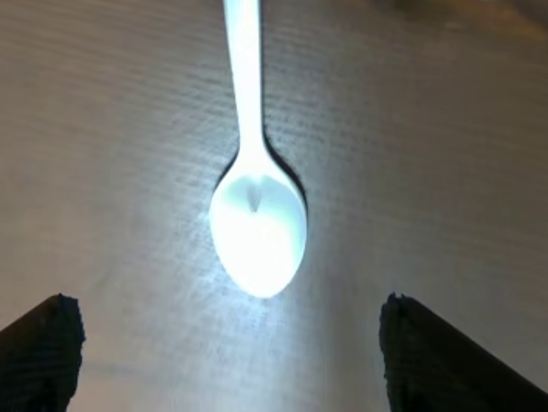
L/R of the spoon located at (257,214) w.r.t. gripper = right
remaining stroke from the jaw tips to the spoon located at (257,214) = 0.09 m
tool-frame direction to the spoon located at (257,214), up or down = down
